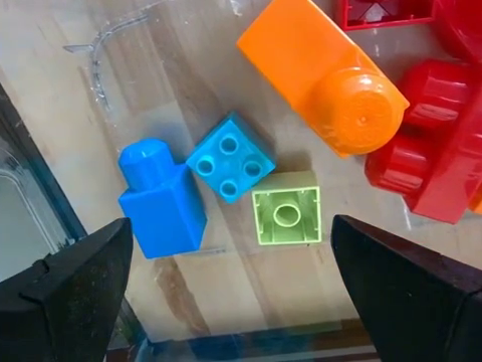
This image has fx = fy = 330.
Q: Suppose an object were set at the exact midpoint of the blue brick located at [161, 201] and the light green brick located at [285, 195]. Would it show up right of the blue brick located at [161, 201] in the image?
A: yes
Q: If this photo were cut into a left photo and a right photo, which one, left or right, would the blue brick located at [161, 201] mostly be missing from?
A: right
